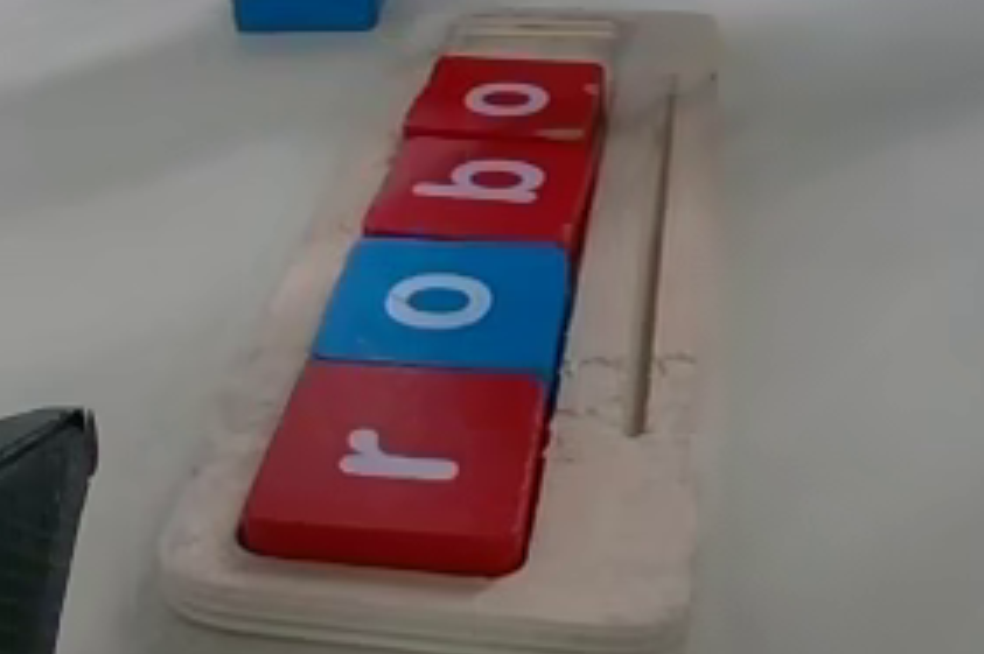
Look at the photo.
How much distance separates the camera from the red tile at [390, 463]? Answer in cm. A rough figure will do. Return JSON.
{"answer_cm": 15}
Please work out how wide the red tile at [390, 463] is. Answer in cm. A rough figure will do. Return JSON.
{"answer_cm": 3}
